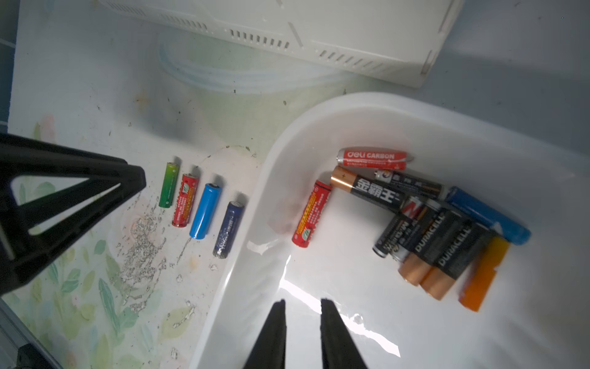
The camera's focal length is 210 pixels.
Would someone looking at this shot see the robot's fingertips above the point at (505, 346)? yes
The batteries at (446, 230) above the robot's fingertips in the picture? yes
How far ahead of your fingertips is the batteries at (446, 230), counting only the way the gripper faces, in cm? about 3.8 centimeters
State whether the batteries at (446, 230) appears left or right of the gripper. right
